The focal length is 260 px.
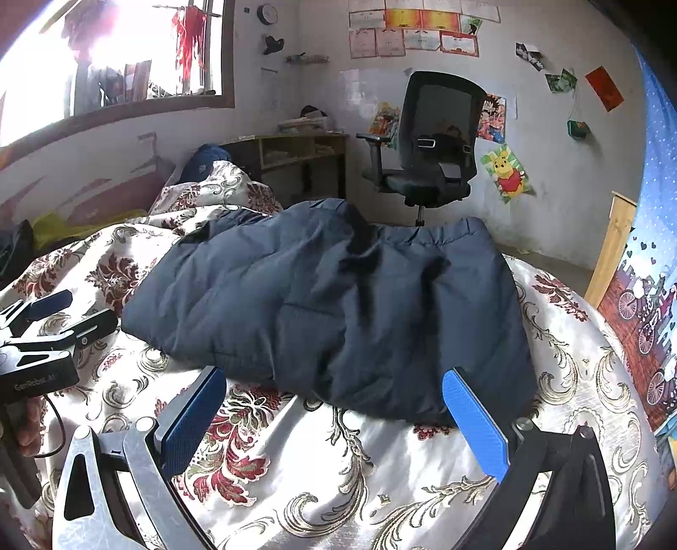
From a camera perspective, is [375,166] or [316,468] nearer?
[316,468]

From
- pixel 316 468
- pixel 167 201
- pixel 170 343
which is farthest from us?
pixel 167 201

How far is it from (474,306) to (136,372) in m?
0.409

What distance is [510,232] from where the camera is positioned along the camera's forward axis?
159.3cm

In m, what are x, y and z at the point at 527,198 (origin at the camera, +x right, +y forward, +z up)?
(1.409, 1.404, 0.693)

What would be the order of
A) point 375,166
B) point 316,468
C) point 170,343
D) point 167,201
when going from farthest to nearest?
point 375,166 → point 167,201 → point 170,343 → point 316,468

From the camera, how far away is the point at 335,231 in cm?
29.6

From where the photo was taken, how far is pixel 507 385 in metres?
0.194

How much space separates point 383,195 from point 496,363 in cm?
187.1

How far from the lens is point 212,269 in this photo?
27.3cm

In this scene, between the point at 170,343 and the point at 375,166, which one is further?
the point at 375,166

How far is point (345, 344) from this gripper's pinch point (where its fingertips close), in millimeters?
92

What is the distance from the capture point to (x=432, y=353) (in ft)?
0.722

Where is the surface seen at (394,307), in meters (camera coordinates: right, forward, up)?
(0.056, 0.238, -0.012)

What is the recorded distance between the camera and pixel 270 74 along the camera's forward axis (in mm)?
1228

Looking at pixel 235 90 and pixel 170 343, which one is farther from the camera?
pixel 235 90

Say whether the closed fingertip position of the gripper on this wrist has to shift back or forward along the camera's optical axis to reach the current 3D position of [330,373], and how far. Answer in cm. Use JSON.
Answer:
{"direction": "forward", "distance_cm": 8.8}

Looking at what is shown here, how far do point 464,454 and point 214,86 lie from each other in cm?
167.4

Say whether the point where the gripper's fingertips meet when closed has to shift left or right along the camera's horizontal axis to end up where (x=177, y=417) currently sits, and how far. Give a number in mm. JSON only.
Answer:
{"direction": "left", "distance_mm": 55}

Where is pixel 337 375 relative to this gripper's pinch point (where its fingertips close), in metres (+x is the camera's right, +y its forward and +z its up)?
(0.003, 0.087, -0.034)

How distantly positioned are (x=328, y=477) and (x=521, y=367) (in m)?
0.211

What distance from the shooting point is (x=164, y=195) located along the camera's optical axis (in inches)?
25.54

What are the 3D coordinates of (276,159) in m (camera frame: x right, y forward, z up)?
(-0.260, 1.058, 0.618)

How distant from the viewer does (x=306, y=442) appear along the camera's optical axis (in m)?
0.222

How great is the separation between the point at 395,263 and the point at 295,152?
1.179 meters

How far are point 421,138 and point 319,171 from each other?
1.219 meters

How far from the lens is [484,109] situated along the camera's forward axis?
1227 mm
